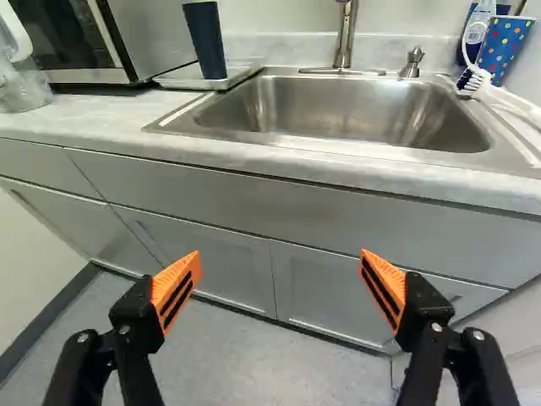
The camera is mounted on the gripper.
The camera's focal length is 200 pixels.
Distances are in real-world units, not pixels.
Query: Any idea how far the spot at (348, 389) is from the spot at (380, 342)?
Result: ~22.9 cm
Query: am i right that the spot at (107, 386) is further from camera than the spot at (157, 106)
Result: yep
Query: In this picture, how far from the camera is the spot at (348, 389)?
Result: The depth is 75.5 cm.
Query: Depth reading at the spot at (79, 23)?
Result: About 42.2 cm.
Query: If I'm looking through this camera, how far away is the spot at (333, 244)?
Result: Roughly 39.2 cm from the viewpoint.
